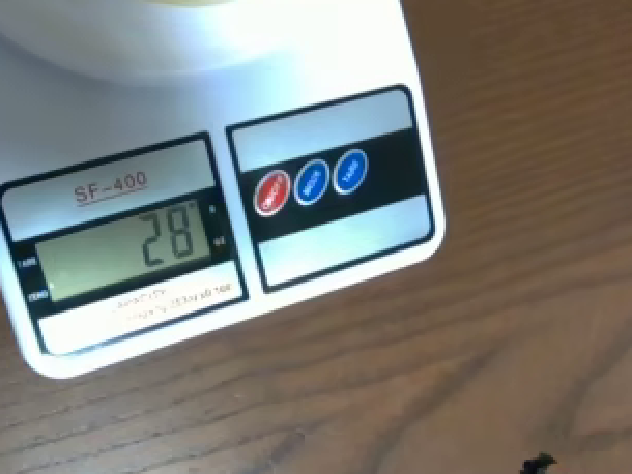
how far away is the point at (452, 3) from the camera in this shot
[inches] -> approximately 10.8in
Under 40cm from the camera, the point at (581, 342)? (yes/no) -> yes
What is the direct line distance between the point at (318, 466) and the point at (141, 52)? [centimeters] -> approximately 15.5cm
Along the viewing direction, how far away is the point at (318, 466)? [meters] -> approximately 0.243m
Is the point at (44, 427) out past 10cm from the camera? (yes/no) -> yes
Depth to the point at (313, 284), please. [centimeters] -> approximately 22.9cm
